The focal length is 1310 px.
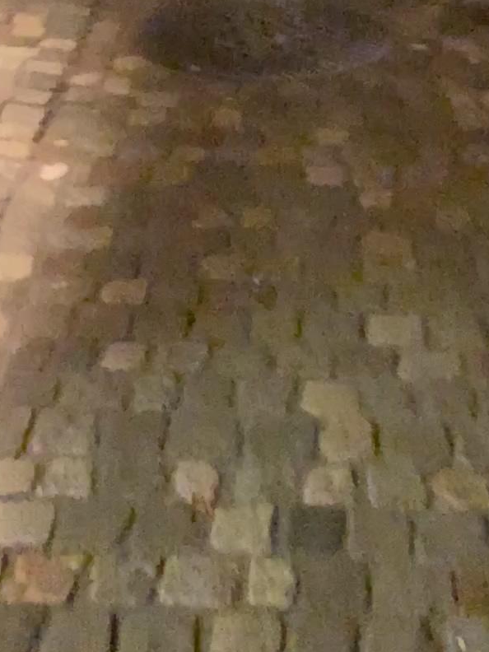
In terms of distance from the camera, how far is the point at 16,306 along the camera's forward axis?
2.32m

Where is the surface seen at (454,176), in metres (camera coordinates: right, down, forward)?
(0.45, -0.32, 2.75)

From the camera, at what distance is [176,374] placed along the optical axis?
216 cm

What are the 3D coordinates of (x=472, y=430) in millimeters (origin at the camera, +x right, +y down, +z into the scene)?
(351, 160, 2021)

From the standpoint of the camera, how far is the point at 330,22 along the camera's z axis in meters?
3.61

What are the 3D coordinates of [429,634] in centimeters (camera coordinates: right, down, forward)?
(23, 38, 167)

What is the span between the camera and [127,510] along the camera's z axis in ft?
6.14

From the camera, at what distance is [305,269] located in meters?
2.44

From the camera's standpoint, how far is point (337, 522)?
1846mm

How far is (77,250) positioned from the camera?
2497 millimetres

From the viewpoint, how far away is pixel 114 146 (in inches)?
114

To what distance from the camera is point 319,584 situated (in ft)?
5.73
